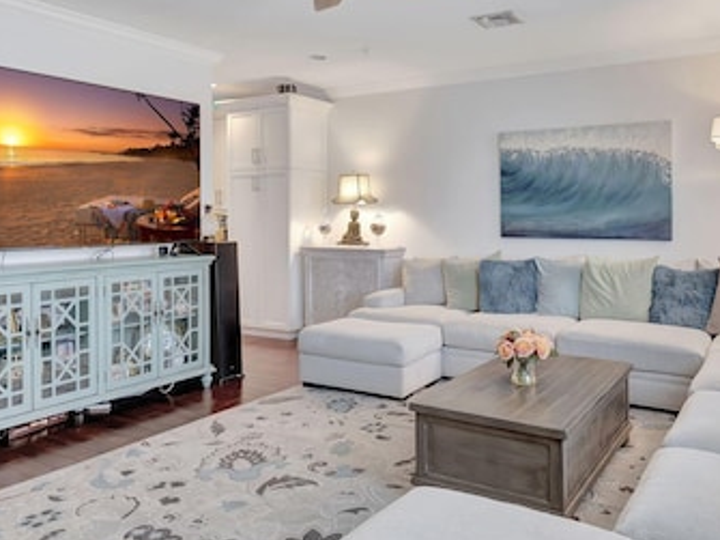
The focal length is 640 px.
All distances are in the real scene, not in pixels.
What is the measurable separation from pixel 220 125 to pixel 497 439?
217 inches

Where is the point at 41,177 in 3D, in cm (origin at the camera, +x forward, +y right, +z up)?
(408, -195, 58)

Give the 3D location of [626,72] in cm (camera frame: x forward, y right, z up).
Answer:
(507, 222, 165)

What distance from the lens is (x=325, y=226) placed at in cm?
681

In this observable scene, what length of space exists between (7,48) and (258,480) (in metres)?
3.06

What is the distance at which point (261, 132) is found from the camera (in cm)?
647

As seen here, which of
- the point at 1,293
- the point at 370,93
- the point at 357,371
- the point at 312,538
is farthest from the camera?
the point at 370,93

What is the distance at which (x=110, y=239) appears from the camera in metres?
4.46

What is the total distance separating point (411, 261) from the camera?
5.65 metres

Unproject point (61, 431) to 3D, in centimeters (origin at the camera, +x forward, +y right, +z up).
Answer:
(396, -174, -93)

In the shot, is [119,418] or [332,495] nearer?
[332,495]

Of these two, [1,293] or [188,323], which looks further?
[188,323]

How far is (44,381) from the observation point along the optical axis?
3.87 meters

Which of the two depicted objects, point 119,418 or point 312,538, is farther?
point 119,418

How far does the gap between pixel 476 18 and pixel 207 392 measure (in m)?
3.22

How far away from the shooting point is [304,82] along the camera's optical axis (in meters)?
6.49

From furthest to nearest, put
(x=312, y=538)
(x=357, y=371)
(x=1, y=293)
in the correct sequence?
(x=357, y=371) → (x=1, y=293) → (x=312, y=538)

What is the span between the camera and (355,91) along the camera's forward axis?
6572 millimetres

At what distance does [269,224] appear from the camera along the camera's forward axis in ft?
21.4

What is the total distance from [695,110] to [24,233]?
4.83 meters

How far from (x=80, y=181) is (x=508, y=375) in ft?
9.78

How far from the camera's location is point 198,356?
189 inches

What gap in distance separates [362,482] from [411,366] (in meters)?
1.38
